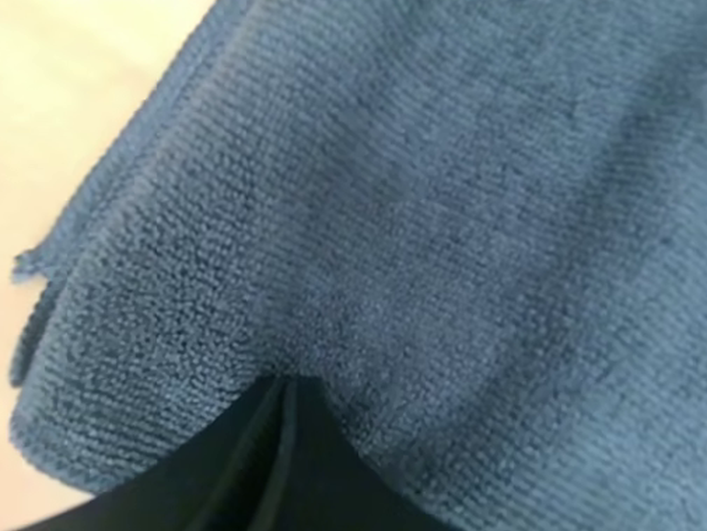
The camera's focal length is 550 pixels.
**How far is point column 556, row 272 from where the picture was taken? (Unit: centimetres) Roughly is fine.**
12

**Judging from the image, how far is point column 450, row 140 from point column 161, row 493? (Unit: centimetres) Roughly is fine.**
9

**Please report the distance between the lens and point column 450, row 140. (Unit: centimetres) Roughly is fine.**
12

**More than 9 cm between the camera and point column 9, row 31? True or false?**
True

**Give the depth of point column 520, row 432 relative to the camera. (Unit: centimetres) Roughly is fine.**
12

**What's the z-distance of point column 331, row 325 from the camera? (Unit: centimetres) Roughly is fine.**
12

**In terms of distance to the camera, which is greater: point column 409, row 67 or point column 161, row 493?**
point column 409, row 67

**I'm wondering how far point column 520, row 432 is from point column 409, row 67. (Unit: centimetres) Roughly is fine.**
8

